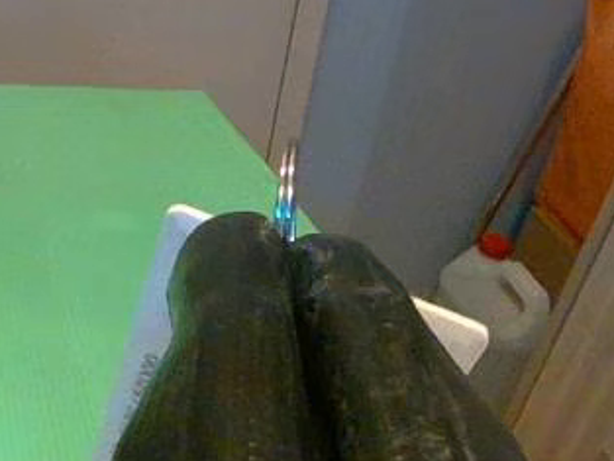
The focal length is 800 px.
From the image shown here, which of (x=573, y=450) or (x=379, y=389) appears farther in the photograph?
(x=573, y=450)

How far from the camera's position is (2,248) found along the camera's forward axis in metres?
0.360

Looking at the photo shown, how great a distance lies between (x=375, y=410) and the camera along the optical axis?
0.064m

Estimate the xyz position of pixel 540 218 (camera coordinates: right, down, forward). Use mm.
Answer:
(292, -16, 1041)

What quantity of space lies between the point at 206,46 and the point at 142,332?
82.1cm

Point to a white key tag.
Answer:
(142, 361)

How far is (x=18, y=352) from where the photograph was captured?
300 mm

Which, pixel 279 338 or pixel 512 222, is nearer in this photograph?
pixel 279 338

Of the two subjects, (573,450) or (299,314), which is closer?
(299,314)

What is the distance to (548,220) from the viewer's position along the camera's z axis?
102.9 centimetres

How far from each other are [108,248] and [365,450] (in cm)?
33.5

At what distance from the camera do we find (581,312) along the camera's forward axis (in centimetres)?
82.2

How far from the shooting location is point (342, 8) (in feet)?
3.054

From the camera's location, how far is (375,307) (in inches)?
2.94

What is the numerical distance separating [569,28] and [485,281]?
0.327 m

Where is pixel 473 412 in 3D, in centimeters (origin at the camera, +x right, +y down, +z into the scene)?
(1.3, 1.4, 6.5)

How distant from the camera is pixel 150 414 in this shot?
62mm

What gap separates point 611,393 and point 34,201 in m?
0.594
